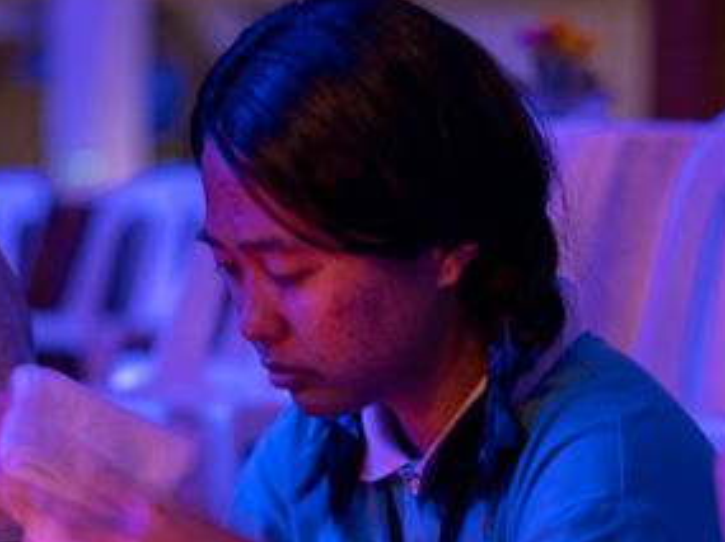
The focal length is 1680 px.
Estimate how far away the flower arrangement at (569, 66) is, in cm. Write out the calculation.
Edge pixels: (550, 17), (576, 116)
True size ≈ 29.5 cm
Size in the image = √((576 − 550)² + (116 − 17)²) = 102 px
Distance from the camera = focal length × true size / size in the image = 1680 × 29.5 / 102 = 485.9 cm
